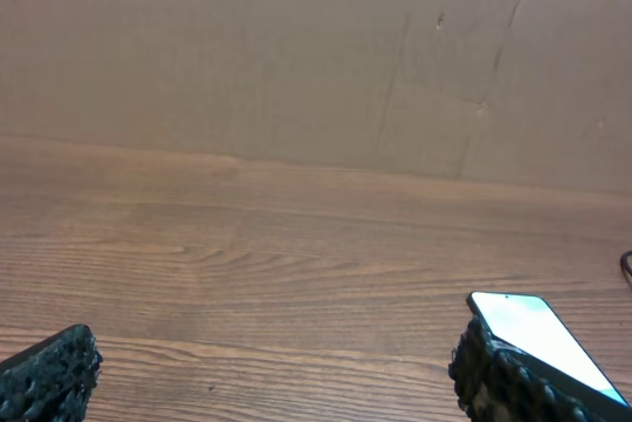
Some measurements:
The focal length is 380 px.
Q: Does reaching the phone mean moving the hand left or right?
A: right
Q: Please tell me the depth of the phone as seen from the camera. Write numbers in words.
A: three hundred forty-three millimetres
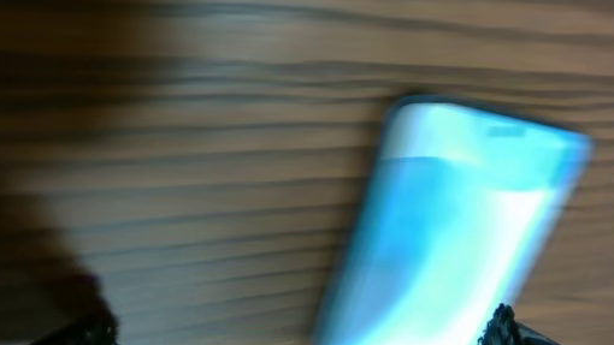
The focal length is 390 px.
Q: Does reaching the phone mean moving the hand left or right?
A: right
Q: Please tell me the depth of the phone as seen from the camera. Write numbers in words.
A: one hundred seventeen millimetres
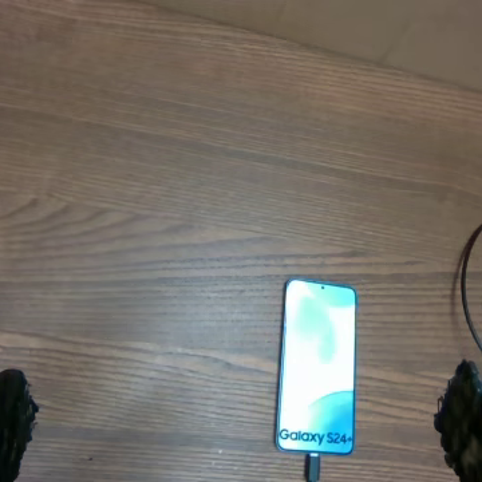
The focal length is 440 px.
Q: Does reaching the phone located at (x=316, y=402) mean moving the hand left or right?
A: right
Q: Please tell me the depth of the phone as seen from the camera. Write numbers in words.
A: four hundred seven millimetres
